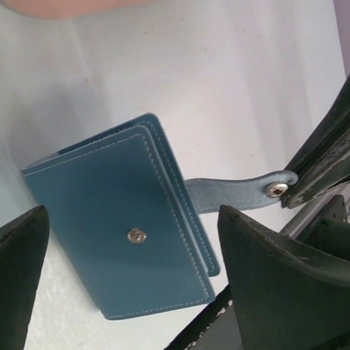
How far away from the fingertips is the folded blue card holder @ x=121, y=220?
Approximately 12 mm.
